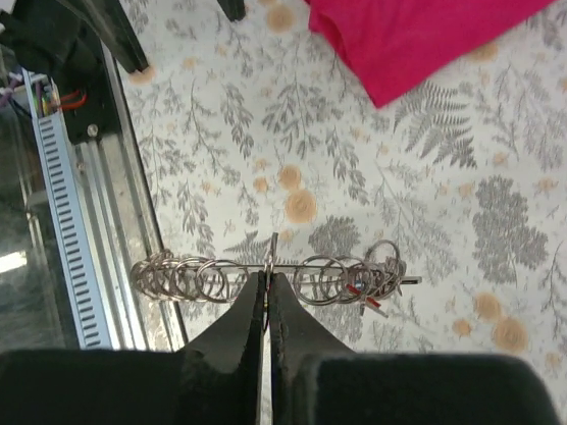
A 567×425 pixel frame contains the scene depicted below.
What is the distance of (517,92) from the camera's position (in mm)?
518

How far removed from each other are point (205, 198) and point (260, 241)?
0.296ft

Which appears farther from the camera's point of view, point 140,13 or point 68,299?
point 140,13

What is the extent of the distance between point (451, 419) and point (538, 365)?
53.7 centimetres

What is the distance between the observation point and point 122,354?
0.109 ft

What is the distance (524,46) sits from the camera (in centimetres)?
52.8

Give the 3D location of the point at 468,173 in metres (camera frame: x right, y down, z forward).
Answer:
(0.229, -0.048, 0.502)

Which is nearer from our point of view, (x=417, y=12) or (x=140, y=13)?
(x=417, y=12)

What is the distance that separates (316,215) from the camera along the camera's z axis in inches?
19.69

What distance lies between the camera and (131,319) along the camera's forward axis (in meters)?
0.49

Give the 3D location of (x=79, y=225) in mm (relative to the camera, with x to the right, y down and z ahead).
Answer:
(-267, 17, 511)

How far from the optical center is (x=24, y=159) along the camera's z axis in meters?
0.53

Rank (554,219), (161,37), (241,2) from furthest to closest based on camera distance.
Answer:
(161,37) → (554,219) → (241,2)

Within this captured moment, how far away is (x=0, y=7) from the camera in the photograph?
0.38m

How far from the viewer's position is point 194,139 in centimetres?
52.5

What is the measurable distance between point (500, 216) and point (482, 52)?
0.709ft

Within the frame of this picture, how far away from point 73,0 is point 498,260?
0.50 m
